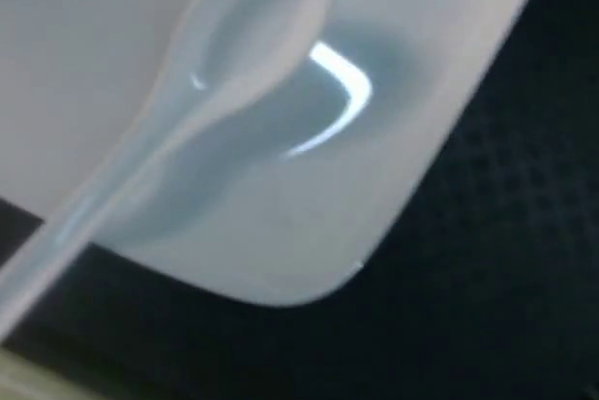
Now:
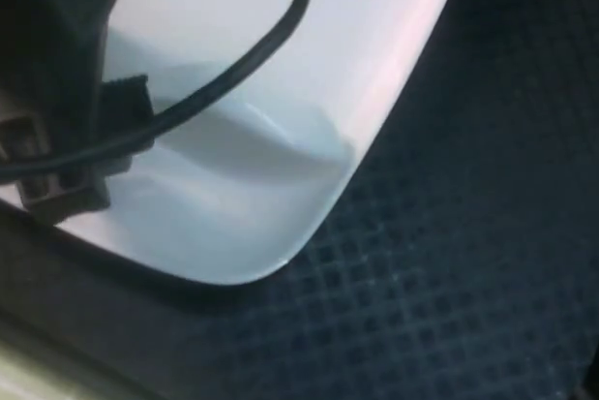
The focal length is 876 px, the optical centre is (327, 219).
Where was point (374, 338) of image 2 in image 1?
[437, 339]
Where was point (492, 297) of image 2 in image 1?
[567, 290]
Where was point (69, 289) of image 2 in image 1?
[104, 295]
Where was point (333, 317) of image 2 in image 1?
[392, 317]
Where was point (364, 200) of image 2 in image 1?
[430, 183]
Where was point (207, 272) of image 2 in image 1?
[257, 290]
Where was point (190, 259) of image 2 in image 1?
[237, 271]
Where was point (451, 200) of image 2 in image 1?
[528, 179]
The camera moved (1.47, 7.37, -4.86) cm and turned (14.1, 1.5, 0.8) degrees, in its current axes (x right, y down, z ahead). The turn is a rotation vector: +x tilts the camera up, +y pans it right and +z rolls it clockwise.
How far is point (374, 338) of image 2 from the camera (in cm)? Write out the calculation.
Match in image 1: (437, 339)
Lens distortion: small
Corrected for the turn = (437, 339) rotated by (-14.1, -1.5, -0.8) degrees = (424, 569)
Shift in y = 569 - 338 = 231 px
Pixels from centre = 569 - 219 = 350 px
Depth = (focal length * move down - pixels from centre * move ahead) / shift = (876 * 7.37 - 350 * (-4.86)) / 231 = (6456.12 - (-1701)) / 231 = 8157.12 / 231 = 35.3 cm
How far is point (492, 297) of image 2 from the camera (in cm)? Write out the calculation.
Match in image 1: (567, 290)
Lens distortion: small
Corrected for the turn = (567, 290) rotated by (-14.1, -1.5, -0.8) degrees = (557, 511)
Shift in y = 511 - 297 = 214 px
Pixels from centre = 511 - 219 = 292 px
Depth = (focal length * move down - pixels from centre * move ahead) / shift = (876 * 7.37 - 292 * (-4.86)) / 214 = (6456.12 - (-1419.12)) / 214 = 7875.24 / 214 = 36.8 cm
